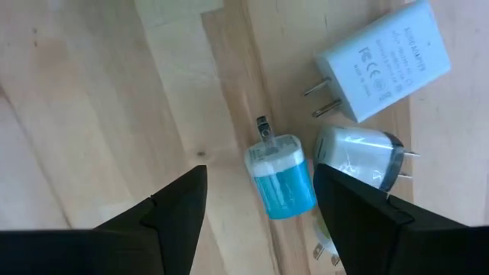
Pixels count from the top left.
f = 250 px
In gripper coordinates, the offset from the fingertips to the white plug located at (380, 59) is 5 centimeters right, 5 centimeters up and 2 centimeters forward.
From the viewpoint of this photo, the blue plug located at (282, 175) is 12 centimeters away.
